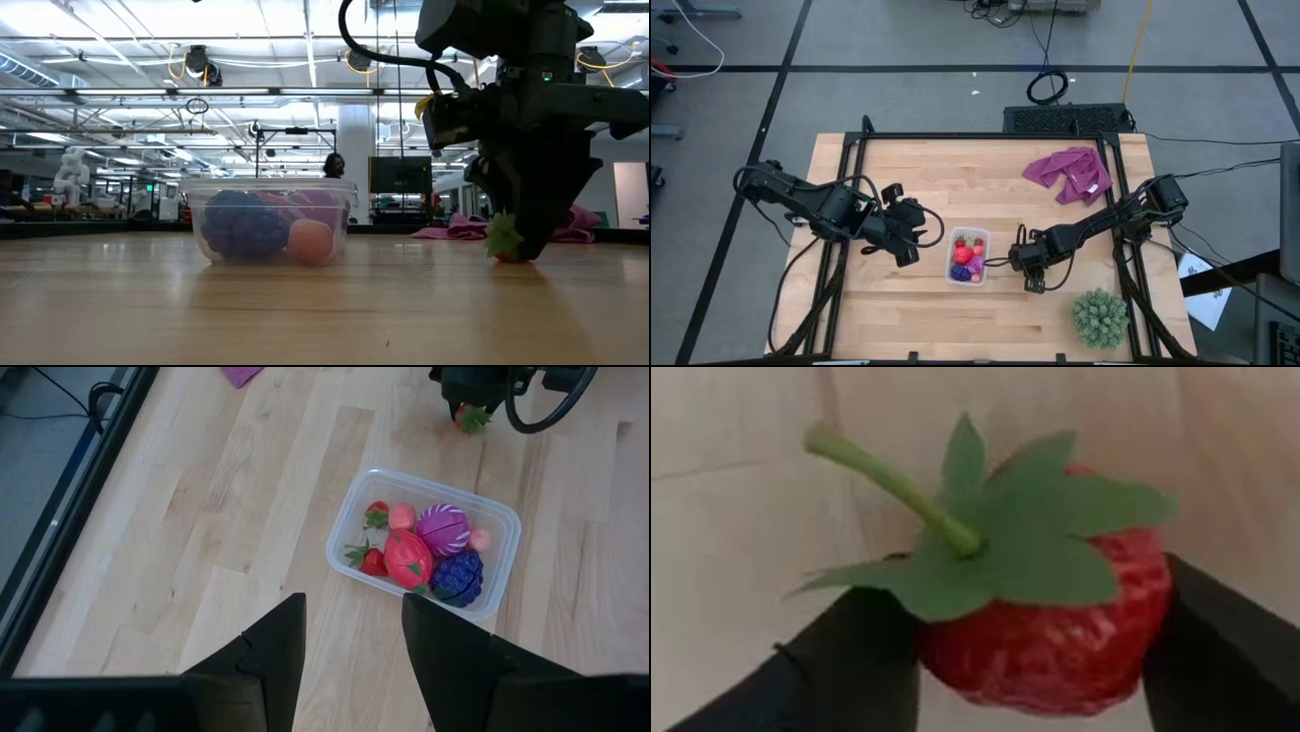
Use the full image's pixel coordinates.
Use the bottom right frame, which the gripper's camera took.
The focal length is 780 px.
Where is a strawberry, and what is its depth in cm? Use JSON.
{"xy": [1041, 612], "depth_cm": 8.4}
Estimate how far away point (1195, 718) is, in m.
0.08
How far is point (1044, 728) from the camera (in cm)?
11.5
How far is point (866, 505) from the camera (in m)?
0.11
